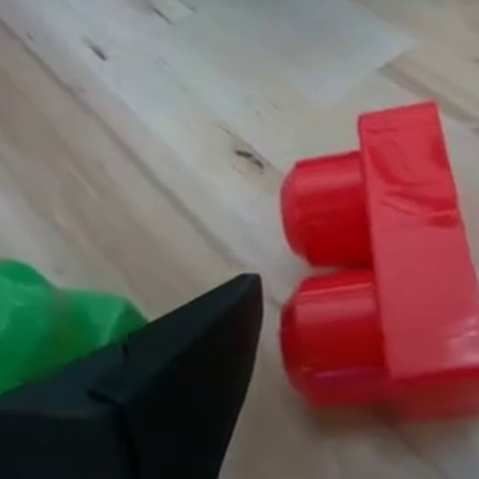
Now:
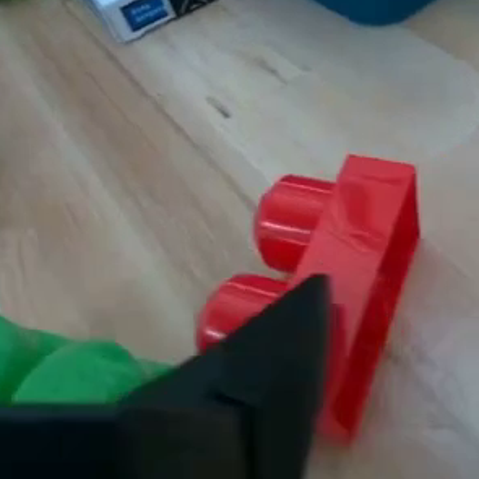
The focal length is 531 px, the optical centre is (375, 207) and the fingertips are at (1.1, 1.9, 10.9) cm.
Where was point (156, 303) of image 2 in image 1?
[14, 254]
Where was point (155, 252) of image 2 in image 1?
[13, 201]
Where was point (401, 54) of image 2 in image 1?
out of view
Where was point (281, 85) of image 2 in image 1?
[167, 25]
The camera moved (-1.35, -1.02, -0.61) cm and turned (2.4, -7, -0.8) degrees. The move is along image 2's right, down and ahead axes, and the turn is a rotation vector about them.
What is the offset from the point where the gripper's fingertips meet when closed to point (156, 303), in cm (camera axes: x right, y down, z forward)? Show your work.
Match in image 1: (14, 254)
Lens distortion: small
Without the rotation = (14, 254) rotated by (-2.4, 7, 0.8) degrees = (100, 268)
Shift in x = 100 - 156 = -56 px
Pixels from centre = 100 - 375 = -275 px
Depth = (focal length * move right - pixels from centre * move ahead) / shift = (531 * (-1.35) - (-275) * (-0.61)) / (-56) = (-716.85 - 167.75) / (-56) = -884.6 / (-56) = 15.8 cm
Right of the camera = (x - centre x) * depth / focal length = (156 - 375) * 15.8 / 531 = -6.5 cm
Down from the camera = (y - centre y) * depth / focal length = (303 - 207) * 15.8 / 531 = 2.9 cm
Offset = (right, down, depth) - fingertips = (-6.5, 2.9, 15.8) - (1.1, 1.9, 10.9) = (-7.6, 1.0, 4.9) cm
Between the fingers? no
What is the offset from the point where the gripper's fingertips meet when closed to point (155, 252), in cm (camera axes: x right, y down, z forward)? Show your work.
Match in image 1: (13, 201)
Lens distortion: small
Without the rotation = (13, 201) rotated by (-2.4, 7, 0.8) degrees = (101, 219)
Shift in x = 101 - 155 = -54 px
Pixels from centre = 101 - 375 = -274 px
Depth = (focal length * move right - pixels from centre * move ahead) / shift = (531 * (-1.35) - (-274) * (-0.61)) / (-54) = (-716.85 - 167.14) / (-54) = -883.99 / (-54) = 16.4 cm
Right of the camera = (x - centre x) * depth / focal length = (155 - 375) * 16.4 / 531 = -6.8 cm
Down from the camera = (y - centre y) * depth / focal length = (252 - 207) * 16.4 / 531 = 1.4 cm
Offset = (right, down, depth) - fingertips = (-6.8, 1.4, 16.4) - (1.1, 1.9, 10.9) = (-7.9, -0.5, 5.5) cm
Between the fingers? no
